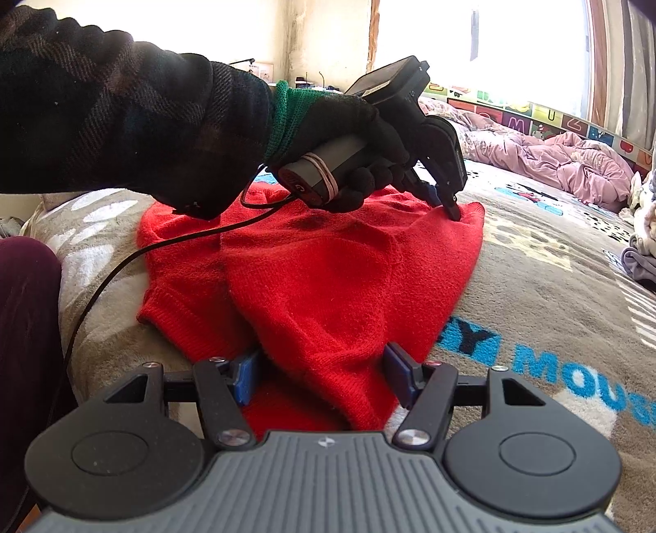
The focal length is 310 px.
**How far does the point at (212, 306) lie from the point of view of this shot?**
0.171 metres

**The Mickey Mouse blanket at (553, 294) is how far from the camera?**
0.222 metres

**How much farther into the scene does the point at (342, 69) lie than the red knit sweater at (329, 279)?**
1.626 metres

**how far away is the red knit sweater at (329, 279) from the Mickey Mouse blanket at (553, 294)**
0.210 metres

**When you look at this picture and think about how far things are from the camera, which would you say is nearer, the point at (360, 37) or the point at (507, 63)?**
The point at (507, 63)

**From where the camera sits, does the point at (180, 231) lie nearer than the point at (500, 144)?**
Yes

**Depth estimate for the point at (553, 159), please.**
1.071 metres

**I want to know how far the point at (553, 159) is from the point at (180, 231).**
1.564 metres

